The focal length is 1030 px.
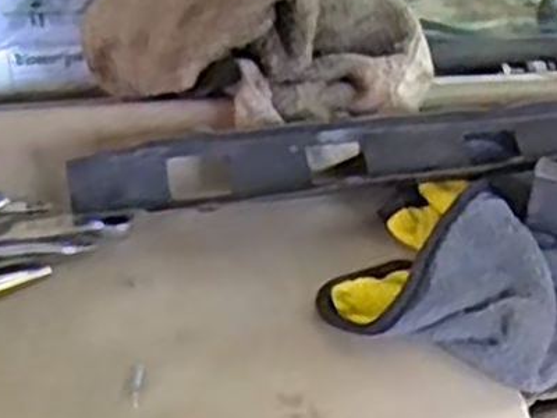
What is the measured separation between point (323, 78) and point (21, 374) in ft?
0.692

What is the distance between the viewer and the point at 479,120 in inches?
20.58

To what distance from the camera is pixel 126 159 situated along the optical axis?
48.3 cm

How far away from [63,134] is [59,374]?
0.422 ft

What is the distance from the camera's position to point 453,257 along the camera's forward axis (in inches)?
18.16

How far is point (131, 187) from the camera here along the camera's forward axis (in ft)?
1.591

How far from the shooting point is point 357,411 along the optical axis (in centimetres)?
42.7

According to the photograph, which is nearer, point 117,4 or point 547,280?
point 547,280

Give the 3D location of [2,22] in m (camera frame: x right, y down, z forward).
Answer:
(-0.148, -0.099, 0.564)

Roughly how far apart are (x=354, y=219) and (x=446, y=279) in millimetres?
72

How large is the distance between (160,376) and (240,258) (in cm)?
7.9

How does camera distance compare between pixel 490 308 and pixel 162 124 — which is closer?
pixel 490 308

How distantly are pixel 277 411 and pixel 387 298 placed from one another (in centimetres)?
7.4

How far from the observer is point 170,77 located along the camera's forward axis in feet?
1.653

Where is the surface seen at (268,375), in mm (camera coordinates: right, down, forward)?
(-4, 71, 435)

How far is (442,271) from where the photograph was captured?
0.454 meters

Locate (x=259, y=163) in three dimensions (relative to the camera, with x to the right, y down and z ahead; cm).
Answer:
(-0.9, -2.2, 50.7)

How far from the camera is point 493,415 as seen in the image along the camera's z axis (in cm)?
43.7

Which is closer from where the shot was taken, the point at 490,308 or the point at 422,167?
the point at 490,308

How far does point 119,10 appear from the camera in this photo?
0.515m
